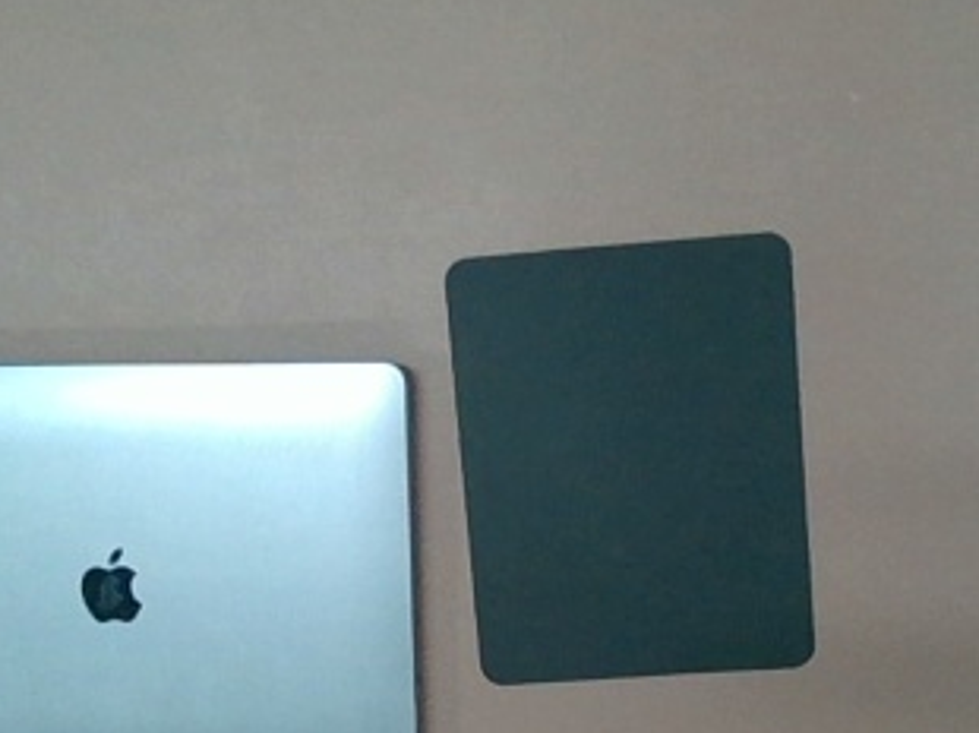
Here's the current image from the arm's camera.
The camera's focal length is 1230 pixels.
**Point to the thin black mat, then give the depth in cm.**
[633, 456], 59 cm

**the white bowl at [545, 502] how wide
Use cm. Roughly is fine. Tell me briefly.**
I'd need a view that shows the white bowl, and this one doesn't.

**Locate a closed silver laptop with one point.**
[108, 576]

